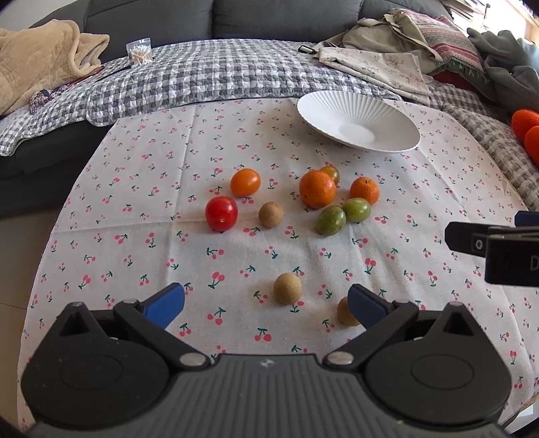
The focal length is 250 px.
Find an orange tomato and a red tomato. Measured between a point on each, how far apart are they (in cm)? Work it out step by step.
Orange tomato: pixel (246, 180), depth ≈ 28.9 cm
Red tomato: pixel (221, 209), depth ≈ 25.0 cm
Gap in the image plane ≈ 4.2 cm
Depth gap = 28.9 − 25.0 = 3.9 cm
Distance = √(gap in the image plane² + depth gap²) = √(4.2² + 3.9²) = 5.7 cm
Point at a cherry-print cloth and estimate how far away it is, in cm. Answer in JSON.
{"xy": [131, 231], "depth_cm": 26.4}
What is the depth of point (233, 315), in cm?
21.1
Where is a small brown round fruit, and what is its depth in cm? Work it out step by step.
Location: (270, 215)
Opposite edges: (261, 224), (280, 205)
Span in the image = √((280 − 261)² + (224 − 205)²) = 27 px
Real span ≈ 2.8 cm
Distance from the camera = focal length × real span / span in the image = 250 × 2.8 / 27 = 25.9 cm
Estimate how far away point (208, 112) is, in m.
0.441
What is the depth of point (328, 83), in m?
0.475
